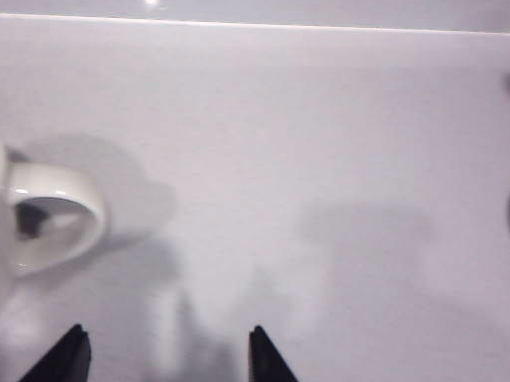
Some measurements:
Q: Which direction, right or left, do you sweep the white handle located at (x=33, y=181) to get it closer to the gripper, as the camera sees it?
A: right
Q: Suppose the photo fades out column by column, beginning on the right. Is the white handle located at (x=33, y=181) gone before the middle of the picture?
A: no
